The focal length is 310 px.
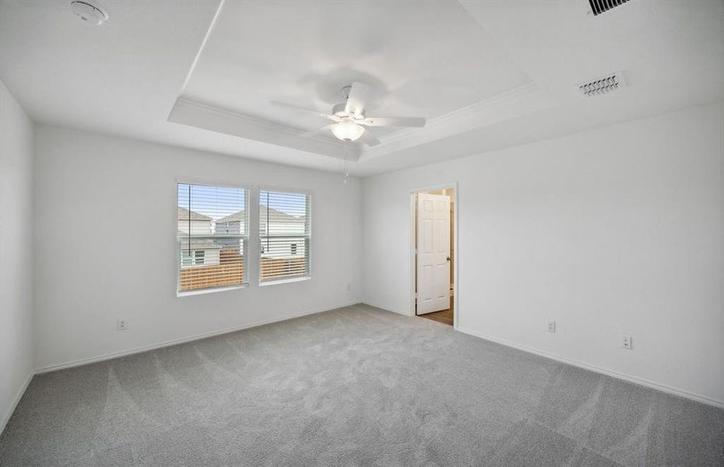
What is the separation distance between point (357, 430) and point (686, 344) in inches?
110

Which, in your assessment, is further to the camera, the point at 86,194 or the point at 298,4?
the point at 86,194

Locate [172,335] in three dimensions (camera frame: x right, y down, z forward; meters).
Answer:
(-2.28, 1.23, 3.74)

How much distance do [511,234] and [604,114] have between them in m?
1.52

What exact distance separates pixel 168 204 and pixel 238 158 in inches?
42.1

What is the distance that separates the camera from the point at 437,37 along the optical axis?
198 cm

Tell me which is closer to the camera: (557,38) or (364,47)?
(557,38)

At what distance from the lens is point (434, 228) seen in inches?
209

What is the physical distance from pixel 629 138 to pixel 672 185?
540 millimetres

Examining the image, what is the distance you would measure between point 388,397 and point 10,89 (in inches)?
144

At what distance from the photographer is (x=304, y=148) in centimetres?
389

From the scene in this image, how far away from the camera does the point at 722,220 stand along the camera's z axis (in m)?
2.45

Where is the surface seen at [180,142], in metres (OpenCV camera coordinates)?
(-2.06, -1.04, 3.54)

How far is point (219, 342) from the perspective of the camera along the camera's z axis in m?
3.83

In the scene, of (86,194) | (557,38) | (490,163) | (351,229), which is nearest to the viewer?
(557,38)

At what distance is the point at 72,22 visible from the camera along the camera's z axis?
155 cm

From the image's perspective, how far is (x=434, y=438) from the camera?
2.07 meters

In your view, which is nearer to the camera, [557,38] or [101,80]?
[557,38]

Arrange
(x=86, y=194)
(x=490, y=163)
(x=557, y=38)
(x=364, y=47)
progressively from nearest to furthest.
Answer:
(x=557, y=38) → (x=364, y=47) → (x=86, y=194) → (x=490, y=163)

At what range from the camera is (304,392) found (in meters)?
2.65

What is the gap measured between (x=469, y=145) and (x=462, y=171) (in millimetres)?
658

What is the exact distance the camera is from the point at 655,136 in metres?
2.74

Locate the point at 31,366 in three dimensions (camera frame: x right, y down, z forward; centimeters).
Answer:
(-308, 124, 291)
